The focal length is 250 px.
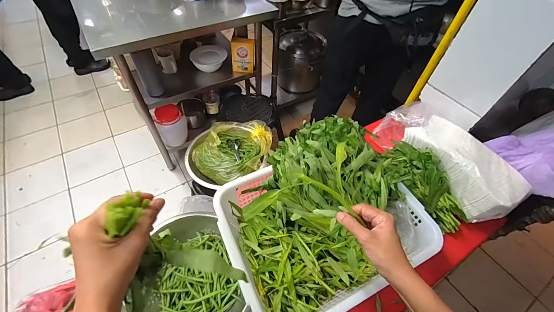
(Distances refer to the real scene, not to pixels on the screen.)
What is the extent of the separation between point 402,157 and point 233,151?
0.66 metres

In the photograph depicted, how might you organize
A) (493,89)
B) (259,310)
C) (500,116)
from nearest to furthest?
(259,310)
(493,89)
(500,116)

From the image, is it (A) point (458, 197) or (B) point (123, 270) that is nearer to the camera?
(B) point (123, 270)

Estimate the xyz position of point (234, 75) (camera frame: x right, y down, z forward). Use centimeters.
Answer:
(-24.1, -45.5, 141.2)

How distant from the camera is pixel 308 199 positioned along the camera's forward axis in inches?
22.09

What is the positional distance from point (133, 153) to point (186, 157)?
82.0 cm

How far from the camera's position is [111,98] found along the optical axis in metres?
1.96

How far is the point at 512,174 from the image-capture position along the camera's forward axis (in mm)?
646

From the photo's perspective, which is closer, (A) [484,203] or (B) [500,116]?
(A) [484,203]

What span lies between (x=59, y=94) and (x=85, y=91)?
19.7cm

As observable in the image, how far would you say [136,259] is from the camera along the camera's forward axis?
10.47 inches

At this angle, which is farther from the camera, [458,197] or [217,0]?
[217,0]

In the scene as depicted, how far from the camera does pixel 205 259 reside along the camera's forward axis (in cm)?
32.8

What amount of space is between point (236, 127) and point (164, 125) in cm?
48.7

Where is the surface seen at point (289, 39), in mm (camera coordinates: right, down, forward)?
(90, -810, 1735)

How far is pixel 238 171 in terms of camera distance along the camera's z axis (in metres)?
0.99

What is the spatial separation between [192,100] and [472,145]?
1.41 metres

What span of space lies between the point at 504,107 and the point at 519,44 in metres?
0.67

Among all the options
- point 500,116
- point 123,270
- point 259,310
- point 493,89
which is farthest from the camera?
point 500,116

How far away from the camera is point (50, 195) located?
1.46 meters

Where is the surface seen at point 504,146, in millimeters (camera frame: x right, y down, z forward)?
(684, -28, 753)

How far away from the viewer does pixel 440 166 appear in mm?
695

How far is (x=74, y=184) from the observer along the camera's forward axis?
152.6cm
